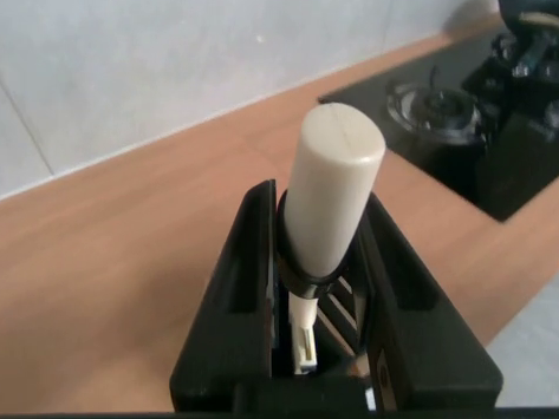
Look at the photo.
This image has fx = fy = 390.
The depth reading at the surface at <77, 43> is 21.4in.
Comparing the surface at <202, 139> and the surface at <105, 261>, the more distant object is the surface at <202, 139>.
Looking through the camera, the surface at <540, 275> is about 20.8in away.
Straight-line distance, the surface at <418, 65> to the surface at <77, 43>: 29.0in.
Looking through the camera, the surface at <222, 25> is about 26.3in away.
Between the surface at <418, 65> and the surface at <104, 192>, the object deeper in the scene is the surface at <418, 65>.
